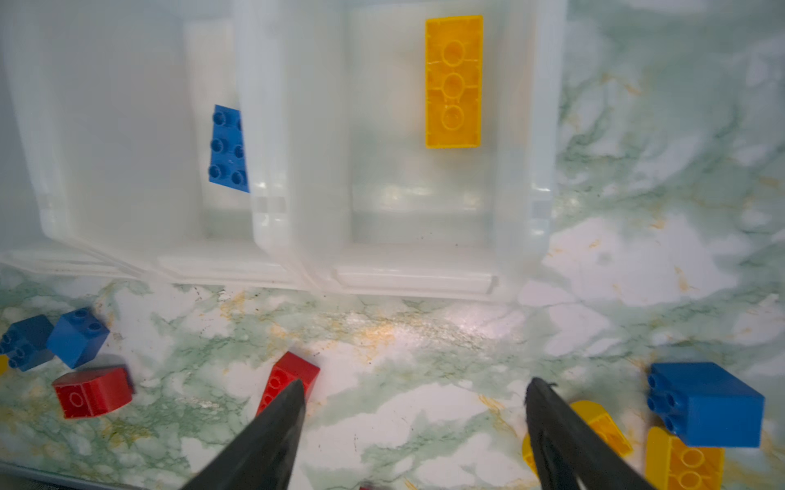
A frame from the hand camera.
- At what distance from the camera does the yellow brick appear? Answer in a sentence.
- The camera is separated from the yellow brick by 155 millimetres.
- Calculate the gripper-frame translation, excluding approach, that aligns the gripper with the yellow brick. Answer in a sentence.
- Lining up the fingers on the yellow brick means moving them 25 millimetres to the right and 92 millimetres up.
